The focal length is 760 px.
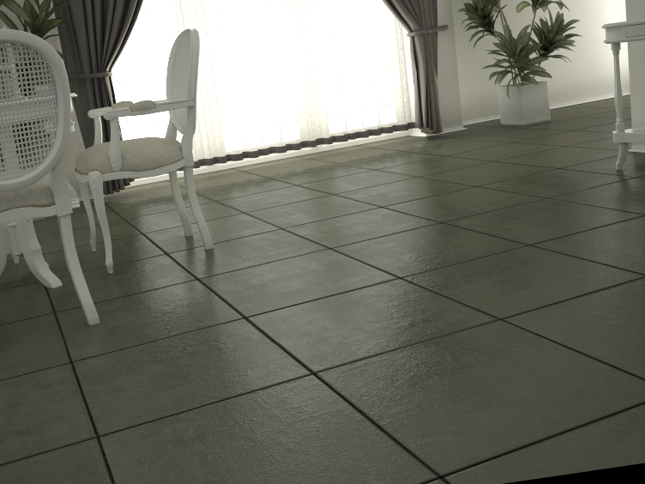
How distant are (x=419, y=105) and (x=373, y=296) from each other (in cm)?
426

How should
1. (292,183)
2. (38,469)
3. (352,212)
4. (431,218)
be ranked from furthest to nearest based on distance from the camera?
(292,183)
(352,212)
(431,218)
(38,469)

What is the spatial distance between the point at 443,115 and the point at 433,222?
11.9 ft

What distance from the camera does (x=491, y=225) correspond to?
11.3 feet

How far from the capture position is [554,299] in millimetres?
2419

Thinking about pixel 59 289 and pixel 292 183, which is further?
pixel 292 183

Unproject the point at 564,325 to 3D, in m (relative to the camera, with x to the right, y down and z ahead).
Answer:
(0.69, 0.24, 2.21)

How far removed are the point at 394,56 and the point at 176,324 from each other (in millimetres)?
4635

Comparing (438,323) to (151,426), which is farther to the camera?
(438,323)

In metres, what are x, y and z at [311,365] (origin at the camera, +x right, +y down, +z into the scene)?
(-0.03, 0.34, 2.14)

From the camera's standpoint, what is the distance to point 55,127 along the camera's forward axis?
8.34ft

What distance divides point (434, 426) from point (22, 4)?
4.93m

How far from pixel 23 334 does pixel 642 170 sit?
3.29m

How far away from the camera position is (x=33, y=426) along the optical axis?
1.96 m

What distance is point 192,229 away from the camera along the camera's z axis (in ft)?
13.7

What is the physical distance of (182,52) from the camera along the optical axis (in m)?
3.74

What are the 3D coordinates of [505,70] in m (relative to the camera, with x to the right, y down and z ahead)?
(1.65, -1.54, 6.85)

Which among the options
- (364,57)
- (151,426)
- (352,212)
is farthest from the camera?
(364,57)

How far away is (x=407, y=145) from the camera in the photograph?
6.53 meters

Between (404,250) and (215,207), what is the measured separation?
73.9 inches

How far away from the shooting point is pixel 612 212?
3.40m

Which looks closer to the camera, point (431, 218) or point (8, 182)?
point (8, 182)

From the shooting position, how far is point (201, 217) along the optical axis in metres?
3.64
